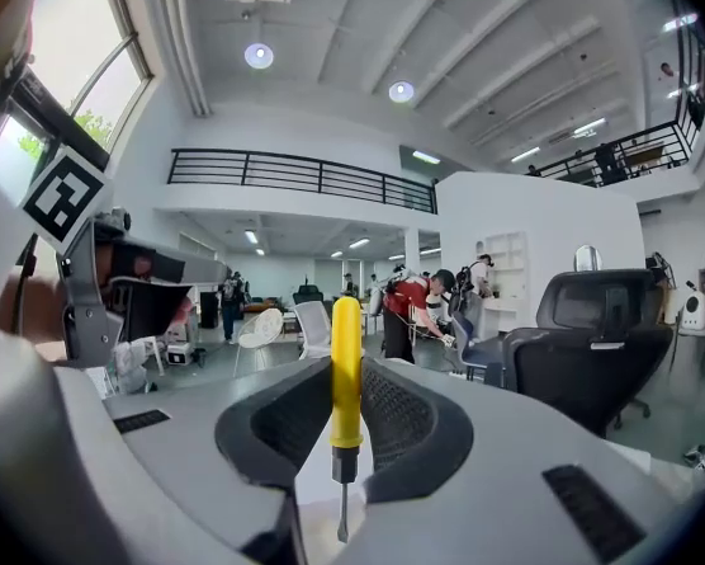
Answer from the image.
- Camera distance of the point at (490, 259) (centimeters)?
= 301.3
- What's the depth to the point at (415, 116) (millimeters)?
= 4222
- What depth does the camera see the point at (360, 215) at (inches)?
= 142.8
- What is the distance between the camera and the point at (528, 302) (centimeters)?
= 247.6
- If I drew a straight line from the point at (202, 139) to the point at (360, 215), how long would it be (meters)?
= 3.694
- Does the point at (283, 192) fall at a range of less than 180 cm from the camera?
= No.
